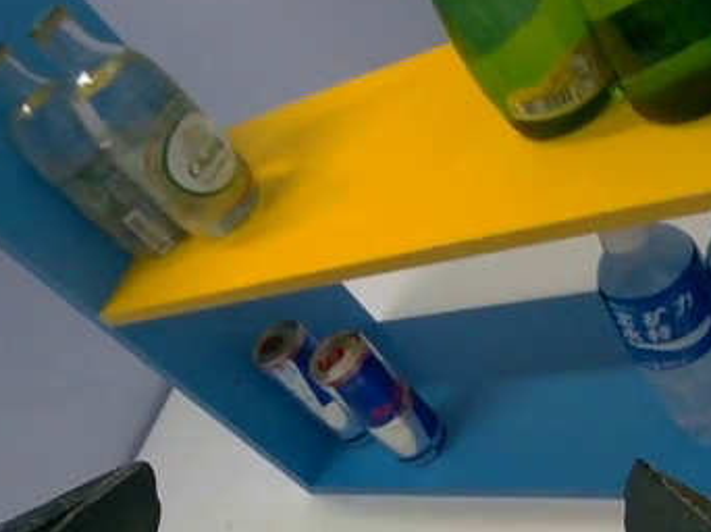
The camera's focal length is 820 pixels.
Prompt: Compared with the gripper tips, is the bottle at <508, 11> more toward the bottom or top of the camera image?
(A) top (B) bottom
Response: A

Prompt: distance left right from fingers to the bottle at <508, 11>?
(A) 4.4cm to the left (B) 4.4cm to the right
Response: B

